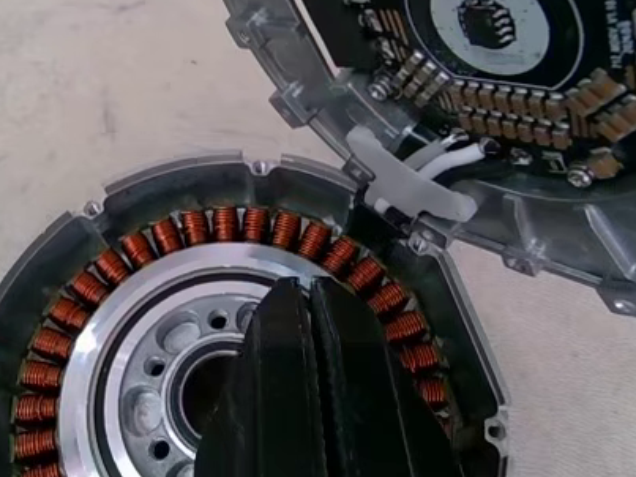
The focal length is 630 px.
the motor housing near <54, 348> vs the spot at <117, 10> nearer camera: the motor housing near <54, 348>
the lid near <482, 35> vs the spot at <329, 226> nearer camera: the lid near <482, 35>
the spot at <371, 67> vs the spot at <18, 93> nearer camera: the spot at <371, 67>
